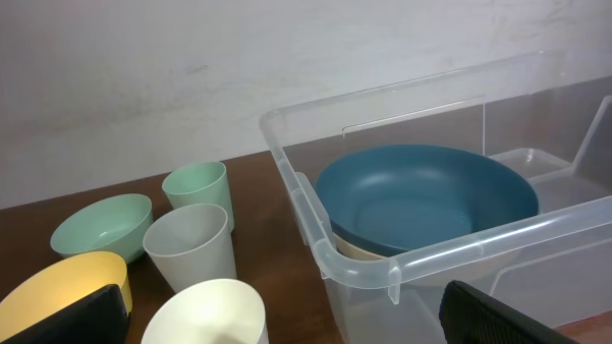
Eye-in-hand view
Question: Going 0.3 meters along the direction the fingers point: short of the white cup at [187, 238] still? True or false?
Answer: False.

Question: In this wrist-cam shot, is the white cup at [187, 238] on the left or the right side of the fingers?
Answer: left

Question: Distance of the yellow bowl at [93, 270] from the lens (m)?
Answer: 0.340

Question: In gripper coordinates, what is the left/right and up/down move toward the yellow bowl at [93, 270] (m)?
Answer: 0.201 left, then 0.158 down

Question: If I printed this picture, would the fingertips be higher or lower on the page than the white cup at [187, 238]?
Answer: Lower.

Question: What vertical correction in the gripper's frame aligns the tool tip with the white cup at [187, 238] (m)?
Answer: 0.123 down

